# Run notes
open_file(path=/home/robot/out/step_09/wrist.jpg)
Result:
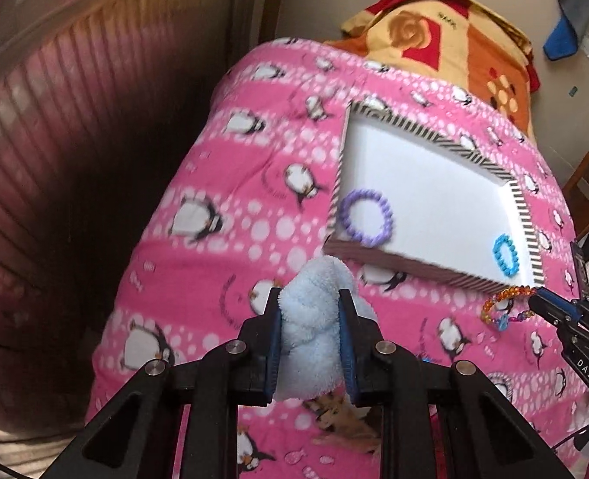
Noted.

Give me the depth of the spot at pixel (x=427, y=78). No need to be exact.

Roughly 42 cm

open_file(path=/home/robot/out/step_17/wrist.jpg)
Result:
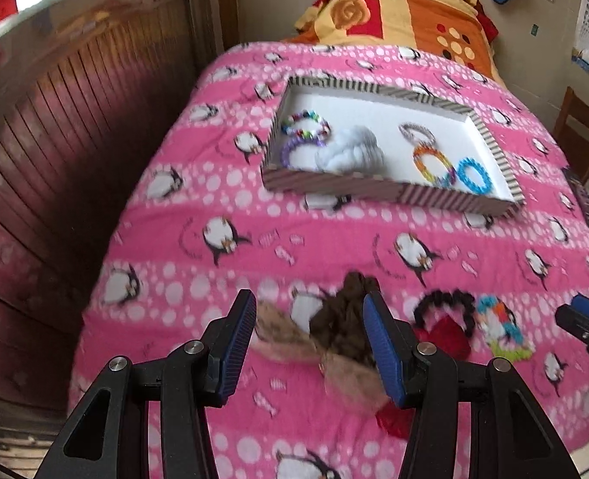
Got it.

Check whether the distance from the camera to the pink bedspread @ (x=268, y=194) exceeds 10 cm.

Yes

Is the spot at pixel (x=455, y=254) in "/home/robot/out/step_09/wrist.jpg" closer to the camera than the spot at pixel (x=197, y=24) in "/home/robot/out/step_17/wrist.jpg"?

Yes

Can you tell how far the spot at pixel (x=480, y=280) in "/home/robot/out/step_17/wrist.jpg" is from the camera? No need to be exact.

Roughly 23 cm

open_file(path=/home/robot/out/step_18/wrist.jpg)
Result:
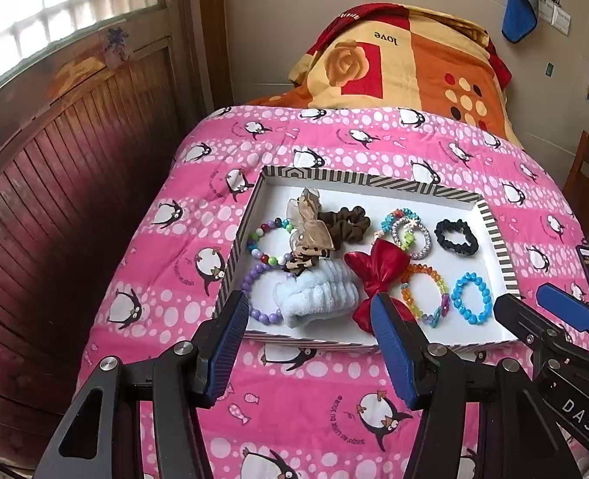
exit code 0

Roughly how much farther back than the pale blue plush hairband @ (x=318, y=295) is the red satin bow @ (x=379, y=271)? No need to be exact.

Roughly 5 cm

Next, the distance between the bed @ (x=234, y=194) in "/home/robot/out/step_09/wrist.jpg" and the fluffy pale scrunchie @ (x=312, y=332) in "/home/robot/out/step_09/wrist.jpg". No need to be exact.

Roughly 20 cm

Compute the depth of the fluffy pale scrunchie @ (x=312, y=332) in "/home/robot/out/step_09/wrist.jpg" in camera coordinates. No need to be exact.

Roughly 10 cm

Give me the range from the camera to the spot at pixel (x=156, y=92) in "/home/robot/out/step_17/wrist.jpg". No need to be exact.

Roughly 46 cm

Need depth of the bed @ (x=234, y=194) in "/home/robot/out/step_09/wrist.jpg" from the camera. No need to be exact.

Roughly 26 cm

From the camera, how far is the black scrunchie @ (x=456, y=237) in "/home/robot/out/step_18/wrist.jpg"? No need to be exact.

Roughly 32 cm

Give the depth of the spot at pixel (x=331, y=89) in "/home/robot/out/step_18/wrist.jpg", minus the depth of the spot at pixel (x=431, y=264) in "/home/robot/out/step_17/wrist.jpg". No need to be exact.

26 cm

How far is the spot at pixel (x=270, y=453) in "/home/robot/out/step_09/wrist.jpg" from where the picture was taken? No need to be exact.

Roughly 16 cm

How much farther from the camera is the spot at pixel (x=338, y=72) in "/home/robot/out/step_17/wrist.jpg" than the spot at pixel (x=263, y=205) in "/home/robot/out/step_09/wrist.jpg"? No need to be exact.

16 cm

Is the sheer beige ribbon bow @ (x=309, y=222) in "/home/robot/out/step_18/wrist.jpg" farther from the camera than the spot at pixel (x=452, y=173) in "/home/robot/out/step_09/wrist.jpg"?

No

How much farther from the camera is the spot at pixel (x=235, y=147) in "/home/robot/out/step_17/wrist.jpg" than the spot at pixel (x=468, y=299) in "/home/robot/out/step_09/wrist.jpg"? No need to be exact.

6 cm

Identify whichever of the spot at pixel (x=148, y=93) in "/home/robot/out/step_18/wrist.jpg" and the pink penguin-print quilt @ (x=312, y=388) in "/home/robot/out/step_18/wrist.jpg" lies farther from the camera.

The spot at pixel (x=148, y=93) in "/home/robot/out/step_18/wrist.jpg"

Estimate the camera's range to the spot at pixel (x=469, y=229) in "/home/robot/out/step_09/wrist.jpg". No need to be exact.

Roughly 31 cm

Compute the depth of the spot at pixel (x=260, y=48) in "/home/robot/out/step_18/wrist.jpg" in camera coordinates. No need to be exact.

Roughly 62 cm

